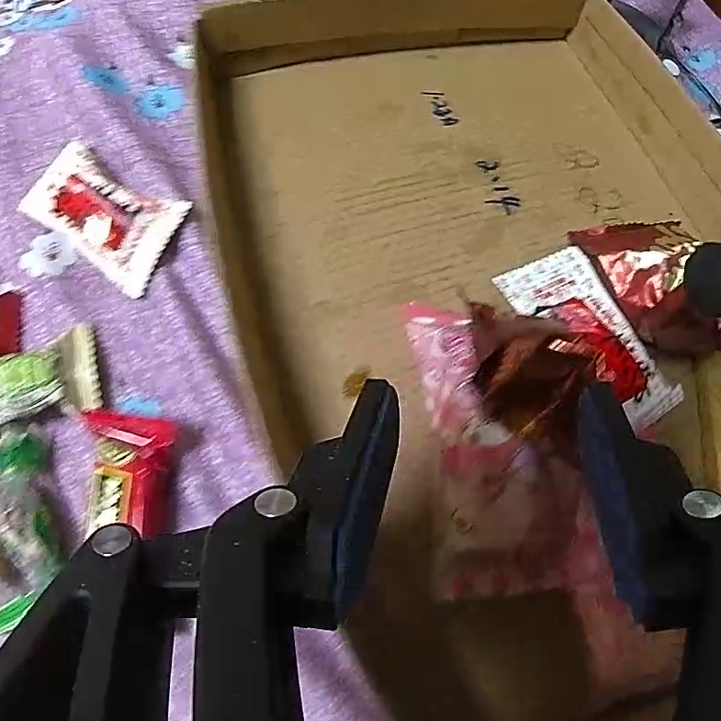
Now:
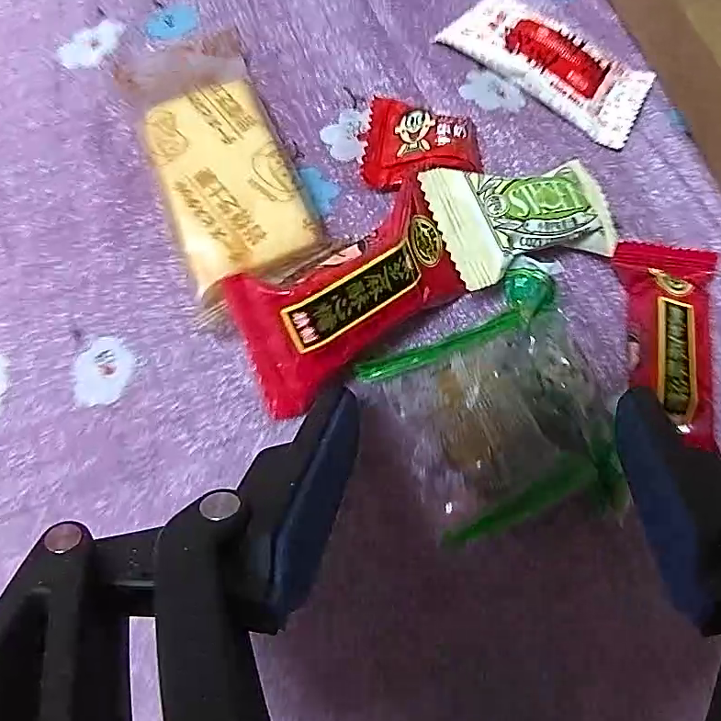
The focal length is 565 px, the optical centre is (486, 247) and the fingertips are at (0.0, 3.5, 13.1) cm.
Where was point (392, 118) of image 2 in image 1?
out of view
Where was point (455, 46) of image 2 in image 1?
[26, 213]
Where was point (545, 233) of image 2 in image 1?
[12, 408]
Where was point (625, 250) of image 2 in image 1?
[95, 415]
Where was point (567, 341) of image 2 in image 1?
[19, 502]
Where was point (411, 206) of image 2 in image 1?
out of view
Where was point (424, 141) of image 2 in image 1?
out of view
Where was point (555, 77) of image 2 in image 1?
[87, 233]
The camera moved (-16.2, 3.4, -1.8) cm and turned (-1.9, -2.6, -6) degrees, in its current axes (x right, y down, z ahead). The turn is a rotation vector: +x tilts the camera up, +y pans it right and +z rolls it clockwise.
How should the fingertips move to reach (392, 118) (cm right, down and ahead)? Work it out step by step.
Match in image 1: out of view, so can't triangulate
Depth: about 16.6 cm
Right of the camera = (x - centre x) * depth / focal length = (392 - 486) * 16.6 / 565 = -2.8 cm
Down from the camera = (y - centre y) * depth / focal length = (118 - 247) * 16.6 / 565 = -3.8 cm
From the fingertips = (right, down, depth) - fingertips = (-2.8, -3.8, 16.6) - (0.0, 3.5, 13.1) = (-2.8, -7.3, 3.5) cm
Would closing now pinch that exact spot? no
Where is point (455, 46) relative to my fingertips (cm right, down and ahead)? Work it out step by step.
Match in image 1: (26, 213)
Lens distortion: too large to triangulate
Depth: about 19.4 cm
Right of the camera: about -1.1 cm
Down from the camera: about -7.2 cm
From the fingertips = (right, down, depth) - fingertips = (-1.1, -7.2, 19.4) - (0.0, 3.5, 13.1) = (-1.1, -10.7, 6.3) cm
Would closing now pinch that exact spot? no
